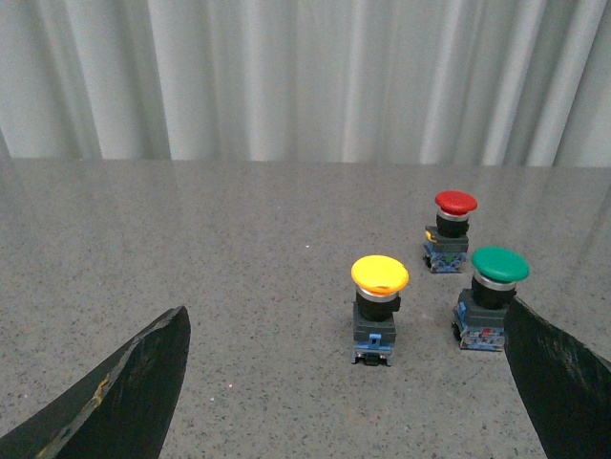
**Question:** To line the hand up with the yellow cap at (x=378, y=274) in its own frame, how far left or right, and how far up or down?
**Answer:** right: 40 millimetres and down: 81 millimetres

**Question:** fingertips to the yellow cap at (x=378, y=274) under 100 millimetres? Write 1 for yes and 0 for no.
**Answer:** 0

